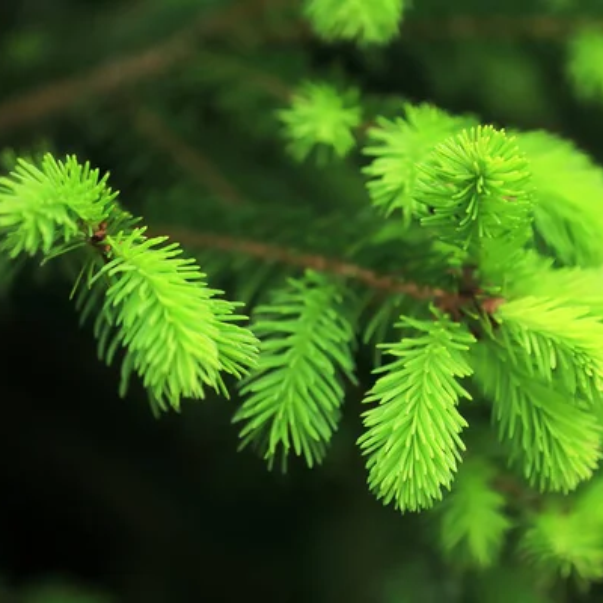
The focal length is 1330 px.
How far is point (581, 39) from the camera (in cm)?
43.9
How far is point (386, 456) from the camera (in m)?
0.309
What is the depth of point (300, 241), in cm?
37.6
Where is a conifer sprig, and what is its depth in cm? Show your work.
Position in the image: (127, 278)
Edges: (12, 172), (226, 392)
Apparent size = √((226 − 12)² + (392 − 172)²) = 307 px
Real size ≈ 7.0 cm
Depth = focal length × real size / apparent size = 1330 × 7.0 / 307 = 30.3 cm
